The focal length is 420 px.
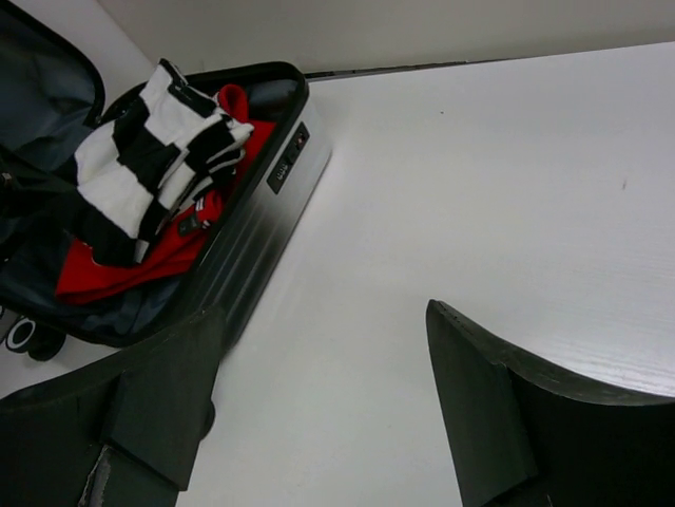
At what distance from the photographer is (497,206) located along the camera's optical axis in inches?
17.33

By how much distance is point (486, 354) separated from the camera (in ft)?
0.310

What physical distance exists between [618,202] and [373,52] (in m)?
0.435

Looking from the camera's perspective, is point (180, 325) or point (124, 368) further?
point (180, 325)

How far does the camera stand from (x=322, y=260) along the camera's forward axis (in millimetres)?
495

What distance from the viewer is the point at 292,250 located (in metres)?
0.523

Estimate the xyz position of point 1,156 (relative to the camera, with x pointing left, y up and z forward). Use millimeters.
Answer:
(417, 123, 508)

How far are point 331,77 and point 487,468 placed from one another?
2.351ft

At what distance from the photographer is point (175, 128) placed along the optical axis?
460 mm

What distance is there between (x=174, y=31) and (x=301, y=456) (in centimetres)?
77.0

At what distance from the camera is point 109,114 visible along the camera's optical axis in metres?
0.699

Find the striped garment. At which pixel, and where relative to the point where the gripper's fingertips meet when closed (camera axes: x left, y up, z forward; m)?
[148,169], offset (0.205, 0.115, 0.306)

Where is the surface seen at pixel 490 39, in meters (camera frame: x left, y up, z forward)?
(-0.209, 0.299, 0.569)

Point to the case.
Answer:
(274, 211)

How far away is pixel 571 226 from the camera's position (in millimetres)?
396

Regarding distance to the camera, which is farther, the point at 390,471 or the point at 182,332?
the point at 390,471

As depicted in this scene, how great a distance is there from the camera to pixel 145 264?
50.2 cm

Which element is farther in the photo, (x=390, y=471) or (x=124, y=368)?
(x=390, y=471)

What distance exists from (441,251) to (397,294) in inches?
2.54
